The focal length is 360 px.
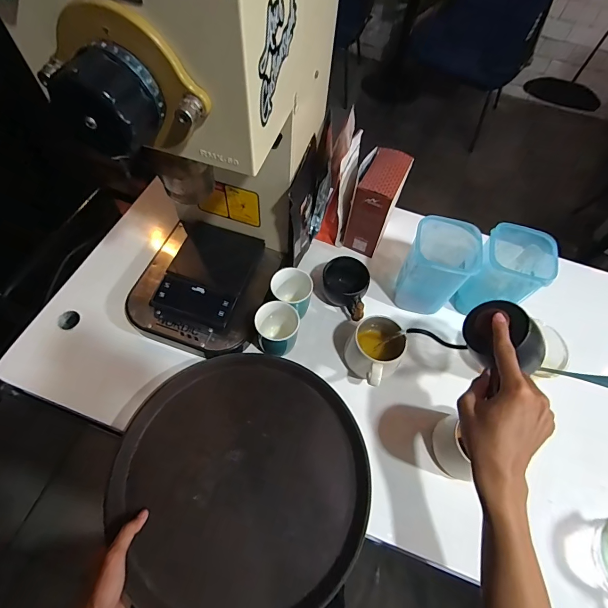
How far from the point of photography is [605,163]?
187.8cm

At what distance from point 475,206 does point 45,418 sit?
226.4cm

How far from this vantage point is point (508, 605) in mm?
312

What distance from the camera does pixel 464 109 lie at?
6.569 ft

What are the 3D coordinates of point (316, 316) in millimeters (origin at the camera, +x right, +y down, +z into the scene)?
(23, 23, 627)

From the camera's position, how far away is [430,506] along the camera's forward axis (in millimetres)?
493

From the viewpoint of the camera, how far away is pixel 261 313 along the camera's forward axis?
541 mm

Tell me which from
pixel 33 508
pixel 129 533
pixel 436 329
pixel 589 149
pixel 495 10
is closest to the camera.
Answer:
pixel 129 533

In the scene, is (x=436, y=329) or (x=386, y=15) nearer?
(x=436, y=329)

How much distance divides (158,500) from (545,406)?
47.9 centimetres

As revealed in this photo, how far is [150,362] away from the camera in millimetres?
584

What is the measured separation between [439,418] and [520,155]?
205.2 cm

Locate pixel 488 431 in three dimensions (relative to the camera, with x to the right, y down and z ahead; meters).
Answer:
(0.179, 0.124, 0.347)

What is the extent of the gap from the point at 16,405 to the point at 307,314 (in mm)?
1266

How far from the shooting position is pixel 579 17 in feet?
6.256

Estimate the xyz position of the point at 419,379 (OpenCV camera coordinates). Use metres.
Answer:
(0.192, 0.125, 0.591)

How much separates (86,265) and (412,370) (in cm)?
60.4

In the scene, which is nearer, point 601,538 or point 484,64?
point 601,538

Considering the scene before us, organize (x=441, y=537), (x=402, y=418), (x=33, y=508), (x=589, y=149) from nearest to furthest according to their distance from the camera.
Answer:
(x=441, y=537) < (x=402, y=418) < (x=33, y=508) < (x=589, y=149)

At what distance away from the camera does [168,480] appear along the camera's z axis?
19.35 inches

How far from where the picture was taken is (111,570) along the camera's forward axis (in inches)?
15.69

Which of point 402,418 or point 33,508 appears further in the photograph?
point 33,508

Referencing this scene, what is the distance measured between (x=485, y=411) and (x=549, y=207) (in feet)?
7.076
